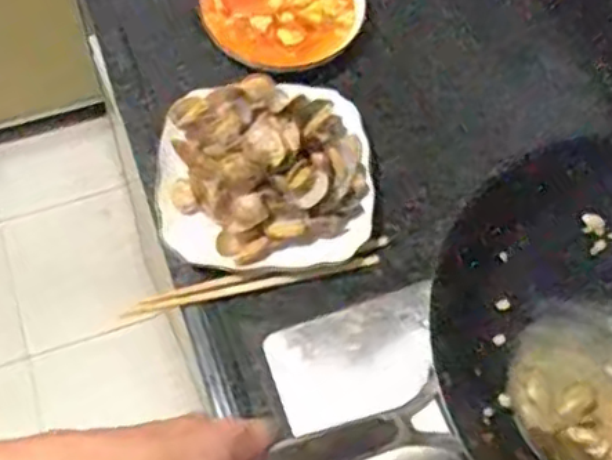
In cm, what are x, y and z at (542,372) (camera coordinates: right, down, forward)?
(18.7, 11.2, 65.0)

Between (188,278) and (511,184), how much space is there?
0.965 feet

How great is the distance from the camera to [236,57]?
831 millimetres

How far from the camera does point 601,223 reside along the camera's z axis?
687mm

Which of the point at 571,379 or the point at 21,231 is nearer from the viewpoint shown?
the point at 571,379

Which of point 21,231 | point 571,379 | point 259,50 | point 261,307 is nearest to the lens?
point 571,379

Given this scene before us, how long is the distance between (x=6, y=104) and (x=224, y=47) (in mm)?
868

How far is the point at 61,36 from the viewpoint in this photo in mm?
1505

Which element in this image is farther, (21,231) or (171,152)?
(21,231)

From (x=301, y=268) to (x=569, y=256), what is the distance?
0.230 metres

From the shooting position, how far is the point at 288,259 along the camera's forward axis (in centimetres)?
73.3

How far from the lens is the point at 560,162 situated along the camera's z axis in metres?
0.696

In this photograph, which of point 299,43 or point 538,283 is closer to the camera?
point 538,283

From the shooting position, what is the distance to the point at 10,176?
1.547 meters

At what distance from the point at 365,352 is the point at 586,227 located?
0.216 metres

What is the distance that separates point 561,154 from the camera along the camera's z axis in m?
0.698

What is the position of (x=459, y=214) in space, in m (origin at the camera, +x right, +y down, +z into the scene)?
(0.131, -0.013, 0.695)

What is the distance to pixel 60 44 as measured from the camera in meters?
1.512

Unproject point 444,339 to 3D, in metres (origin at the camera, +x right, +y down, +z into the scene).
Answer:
(0.109, 0.086, 0.647)

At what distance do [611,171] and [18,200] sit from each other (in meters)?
1.173

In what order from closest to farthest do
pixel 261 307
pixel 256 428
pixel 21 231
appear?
1. pixel 256 428
2. pixel 261 307
3. pixel 21 231

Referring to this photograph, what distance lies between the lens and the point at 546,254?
2.238ft

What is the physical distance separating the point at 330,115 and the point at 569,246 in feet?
0.818
